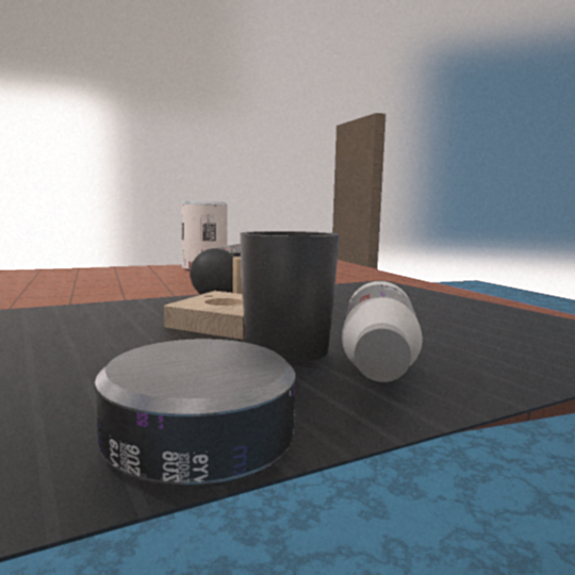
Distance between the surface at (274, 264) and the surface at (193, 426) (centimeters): 15.6 cm
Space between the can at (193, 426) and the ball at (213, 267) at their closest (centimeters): 25.3 cm
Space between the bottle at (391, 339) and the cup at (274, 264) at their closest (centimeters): 0.9 cm
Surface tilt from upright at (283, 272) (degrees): 2 degrees
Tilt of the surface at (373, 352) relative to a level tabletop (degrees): 90 degrees
